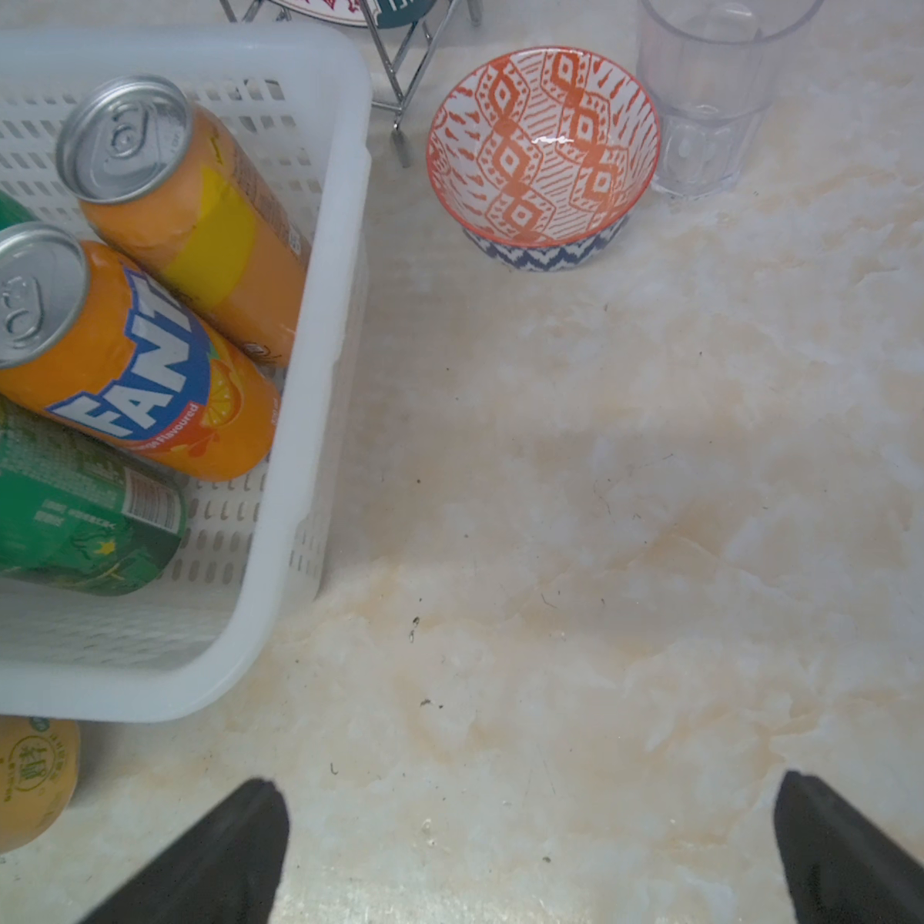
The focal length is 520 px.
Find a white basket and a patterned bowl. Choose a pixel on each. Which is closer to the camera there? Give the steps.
White basket: pixel (1, 649), depth ≈ 17.7 cm
Patterned bowl: pixel (545, 132), depth ≈ 29.6 cm
Compare the depths: 17.7 < 29.6
Closer to the camera: white basket
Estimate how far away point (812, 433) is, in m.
0.262
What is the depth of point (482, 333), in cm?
29.2
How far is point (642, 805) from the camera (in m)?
0.228
